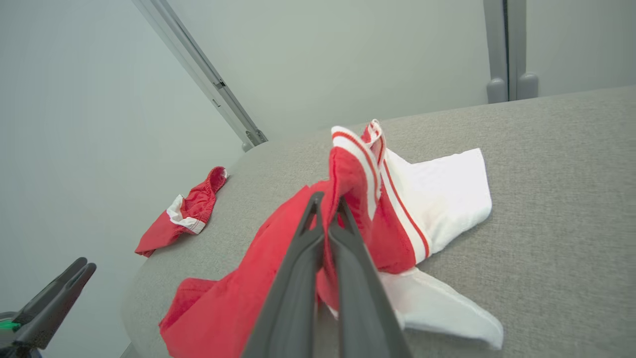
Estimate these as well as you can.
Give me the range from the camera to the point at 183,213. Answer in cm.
50.2 centimetres.

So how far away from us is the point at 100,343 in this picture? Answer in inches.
27.3 inches.

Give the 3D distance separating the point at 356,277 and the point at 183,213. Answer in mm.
523 millimetres.

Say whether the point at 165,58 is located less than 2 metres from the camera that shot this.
Yes.

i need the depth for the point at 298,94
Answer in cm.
93.1 centimetres.

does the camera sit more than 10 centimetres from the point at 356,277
No.

